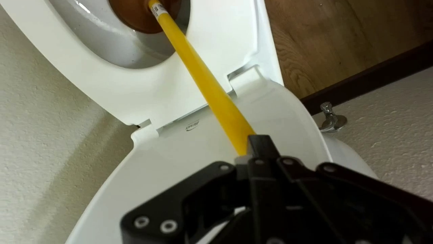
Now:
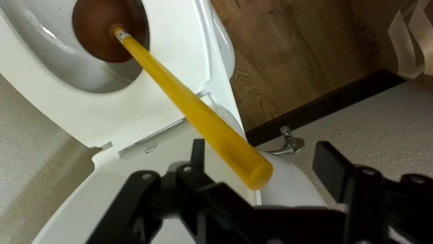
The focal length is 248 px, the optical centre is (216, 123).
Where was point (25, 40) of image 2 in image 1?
[60, 15]
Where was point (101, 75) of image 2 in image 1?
[134, 50]
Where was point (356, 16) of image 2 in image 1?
out of view
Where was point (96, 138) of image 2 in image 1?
[132, 115]
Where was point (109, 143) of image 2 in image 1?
[148, 120]
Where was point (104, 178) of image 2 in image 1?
[144, 156]
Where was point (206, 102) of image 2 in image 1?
[251, 76]
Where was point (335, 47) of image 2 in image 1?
[386, 13]
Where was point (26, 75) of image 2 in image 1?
[63, 52]
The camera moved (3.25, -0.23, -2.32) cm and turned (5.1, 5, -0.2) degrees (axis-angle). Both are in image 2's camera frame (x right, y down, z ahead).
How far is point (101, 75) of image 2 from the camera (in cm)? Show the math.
Match in image 1: (134, 50)
Lens distortion: small
Without the rotation = (134, 50) rotated by (-5.1, -5, 0.2) degrees = (112, 71)
Parallax in x = 112 - 101 = 11 px
Pixels from centre = 112 - 216 = -104 px
Depth = (focal length * move right - pixels from centre * move ahead) / parallax = (248 * 3.25 - (-104) * (-2.32)) / 11 = (806 - 241.28) / 11 = 564.72 / 11 = 51.3 cm
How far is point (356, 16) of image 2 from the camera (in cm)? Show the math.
Match in image 1: out of view, so can't triangulate
Depth by eye: about 60.4 cm
